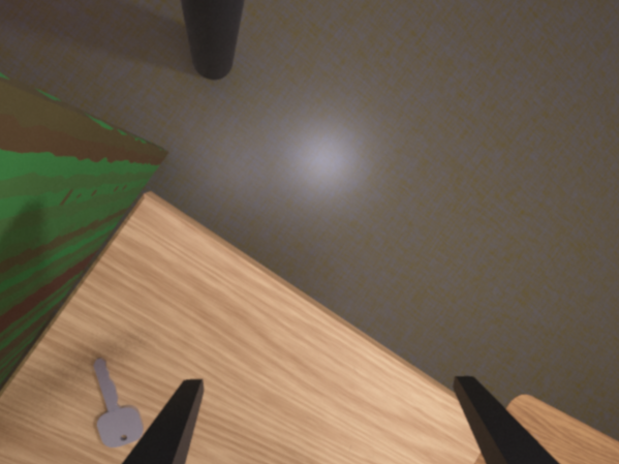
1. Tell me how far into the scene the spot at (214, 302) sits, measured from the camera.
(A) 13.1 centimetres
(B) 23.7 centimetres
B
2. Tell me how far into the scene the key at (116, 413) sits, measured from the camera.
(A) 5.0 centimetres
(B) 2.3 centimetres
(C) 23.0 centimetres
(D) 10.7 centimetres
C
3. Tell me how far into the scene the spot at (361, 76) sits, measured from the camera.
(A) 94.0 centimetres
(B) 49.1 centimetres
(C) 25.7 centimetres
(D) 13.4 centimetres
A
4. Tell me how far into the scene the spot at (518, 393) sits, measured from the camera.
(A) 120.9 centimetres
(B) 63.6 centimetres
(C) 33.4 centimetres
A
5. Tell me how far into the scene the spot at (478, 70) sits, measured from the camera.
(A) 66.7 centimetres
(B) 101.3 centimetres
B
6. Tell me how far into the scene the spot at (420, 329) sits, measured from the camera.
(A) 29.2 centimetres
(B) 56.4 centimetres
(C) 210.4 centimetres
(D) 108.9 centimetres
D
